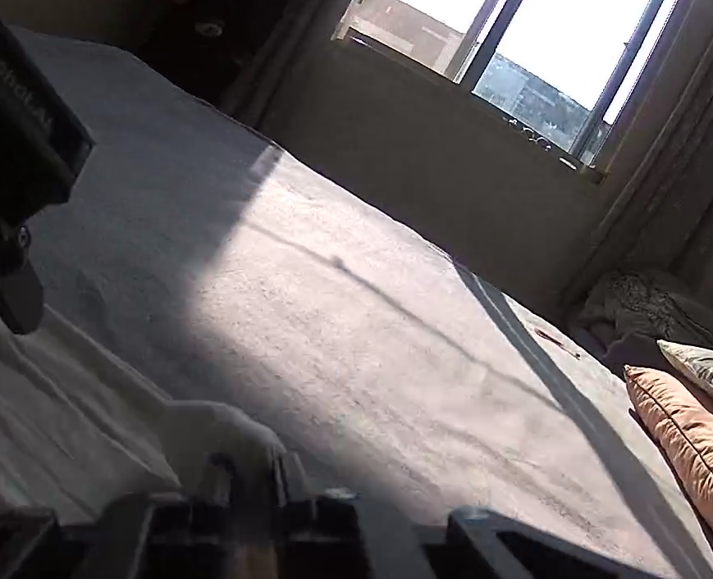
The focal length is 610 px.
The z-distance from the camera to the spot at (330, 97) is 248.8 cm.
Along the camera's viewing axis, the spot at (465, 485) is 40.4 cm out.
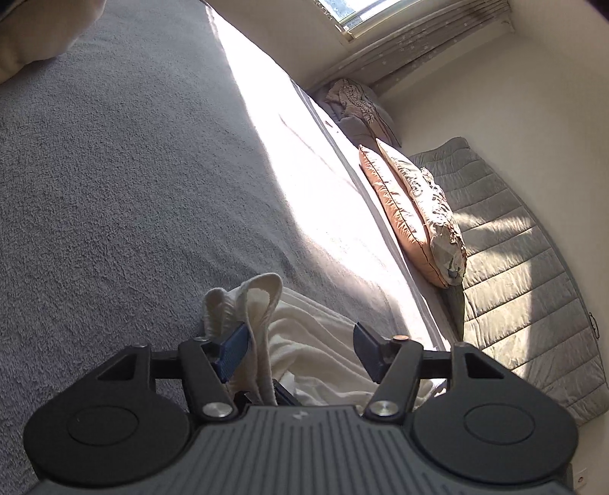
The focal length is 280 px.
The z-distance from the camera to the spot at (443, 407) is 5.6 cm.
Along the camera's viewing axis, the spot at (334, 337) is 26.6 cm out.
